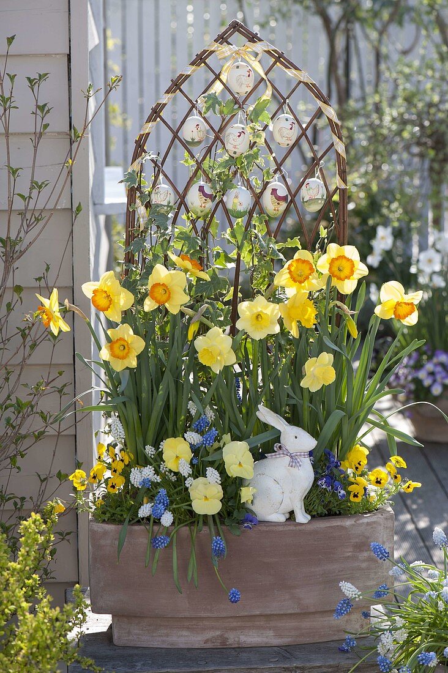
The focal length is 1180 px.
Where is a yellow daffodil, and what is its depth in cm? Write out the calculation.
Position in the image: (341, 267)
Edges: (327, 246), (355, 286)
Span in pixels = sqrt((355 - 327)**2 + (286 - 246)**2) = 49 px
Physical span ~ 7.8 cm
Distance = focal length * physical span / span in pixels = 1180 * 7.8 / 49 = 187.8 cm
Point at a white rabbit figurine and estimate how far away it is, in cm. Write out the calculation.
Position in the image: (283, 473)
Edges: (280, 520), (285, 421)
Span in pixels = sqrt((285 - 280)**2 + (520 - 421)**2) = 99 px
Physical span ~ 15.3 cm
Distance = focal length * physical span / span in pixels = 1180 * 15.3 / 99 = 182.4 cm
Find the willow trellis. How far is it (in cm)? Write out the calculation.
Position in the image: (216, 144)
Edges: (130, 168), (338, 122)
Span in pixels = sqrt((338 - 130)**2 + (168 - 122)**2) = 213 px
Physical span ~ 35.1 cm
Distance = focal length * physical span / span in pixels = 1180 * 35.1 / 213 = 194.5 cm
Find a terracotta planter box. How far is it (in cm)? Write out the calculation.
Position in the image: (253, 567)
Edges: (92, 599), (388, 567)
Span in pixels = sqrt((388 - 92)**2 + (599 - 567)**2) = 298 px
Physical span ~ 46.0 cm
Distance = focal length * physical span / span in pixels = 1180 * 46.0 / 298 = 182.1 cm
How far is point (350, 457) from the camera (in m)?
1.907
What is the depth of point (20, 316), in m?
2.247
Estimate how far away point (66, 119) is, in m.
2.193
